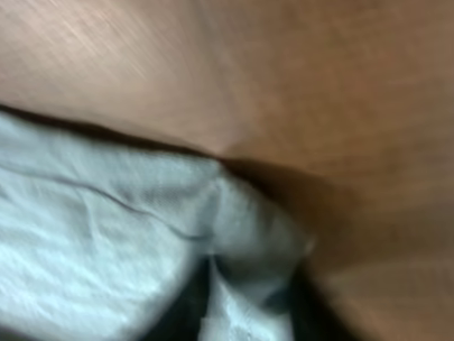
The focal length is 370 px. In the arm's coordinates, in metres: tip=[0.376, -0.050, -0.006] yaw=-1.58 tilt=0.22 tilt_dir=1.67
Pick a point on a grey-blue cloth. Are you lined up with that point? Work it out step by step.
Grey-blue cloth: at (58, 227)
Spot straight below the gripper: (248, 271)
Error right in the picture ~ -0.064 m
Error up in the picture ~ -0.004 m
Picture right, in the arm's axes = (cos(yaw), sin(yaw)) = (cos(-1.58), sin(-1.58)) = (-0.009, -1.000)
Picture up, in the arm's axes = (-sin(yaw), cos(yaw)) = (1.000, -0.009)
Move = error right * picture right + error up * picture up = -0.064 * (-0.009, -1.000) + (-0.004) * (1.000, -0.009) = (-0.003, 0.064) m
Goal = tip + move = (0.376, -0.050) + (-0.003, 0.064) = (0.373, 0.014) m
Length of the move = sqrt((-0.003)**2 + 0.064**2) = 0.064 m
Lined up (within 0.02 m)? 0.064 >= 0.02, so no
